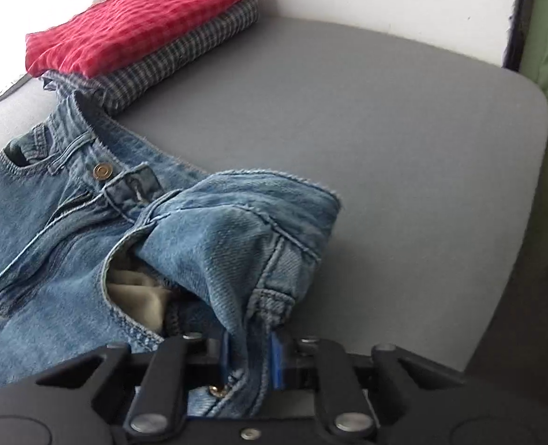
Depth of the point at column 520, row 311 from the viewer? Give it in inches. That's 6.2 inches.
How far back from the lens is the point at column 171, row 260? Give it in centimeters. That's 14.1 centimeters.
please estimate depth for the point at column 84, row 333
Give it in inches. Roughly 6.1 inches.
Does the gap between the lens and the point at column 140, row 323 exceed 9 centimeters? Yes
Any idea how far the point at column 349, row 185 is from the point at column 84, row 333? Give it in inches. Close to 7.1 inches.
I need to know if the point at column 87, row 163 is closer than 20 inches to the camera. Yes
